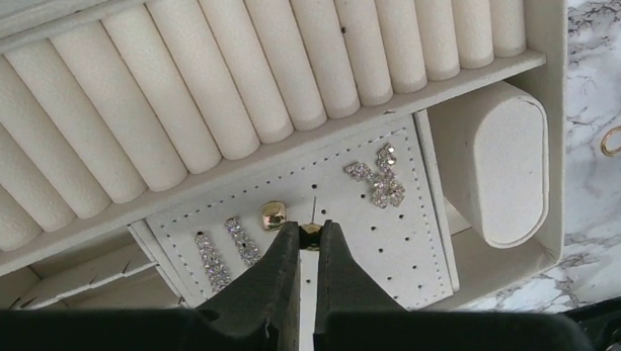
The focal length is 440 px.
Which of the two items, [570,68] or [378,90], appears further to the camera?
[570,68]

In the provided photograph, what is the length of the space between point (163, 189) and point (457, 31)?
11.7 centimetres

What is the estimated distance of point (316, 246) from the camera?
0.121 meters

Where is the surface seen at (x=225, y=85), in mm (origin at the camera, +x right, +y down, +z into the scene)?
(-27, -29, 143)

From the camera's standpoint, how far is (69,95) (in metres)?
0.134

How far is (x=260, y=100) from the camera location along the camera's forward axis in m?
0.149

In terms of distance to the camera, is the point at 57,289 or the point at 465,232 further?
the point at 465,232

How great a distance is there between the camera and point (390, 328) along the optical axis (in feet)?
0.108

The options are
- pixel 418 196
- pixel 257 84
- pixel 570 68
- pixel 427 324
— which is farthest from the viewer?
pixel 570 68

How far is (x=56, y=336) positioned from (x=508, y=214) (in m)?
0.176

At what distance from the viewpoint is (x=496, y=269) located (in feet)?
0.672

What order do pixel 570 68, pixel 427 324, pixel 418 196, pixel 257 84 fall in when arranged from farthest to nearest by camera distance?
pixel 570 68 > pixel 418 196 > pixel 257 84 > pixel 427 324

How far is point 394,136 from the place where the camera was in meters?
0.160

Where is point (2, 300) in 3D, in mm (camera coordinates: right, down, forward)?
(-111, 45, 164)

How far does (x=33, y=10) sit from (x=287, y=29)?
6.8 cm

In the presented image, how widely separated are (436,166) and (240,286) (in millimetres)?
104

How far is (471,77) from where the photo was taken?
0.510 ft

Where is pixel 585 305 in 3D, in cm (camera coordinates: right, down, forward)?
(24.8, 11.8, 38.1)

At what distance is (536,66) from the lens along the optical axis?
0.156 meters

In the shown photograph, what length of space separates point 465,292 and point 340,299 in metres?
0.144

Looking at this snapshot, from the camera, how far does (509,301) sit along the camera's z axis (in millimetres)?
351

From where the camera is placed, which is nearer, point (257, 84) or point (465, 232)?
point (257, 84)

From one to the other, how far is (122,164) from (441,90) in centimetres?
11.2
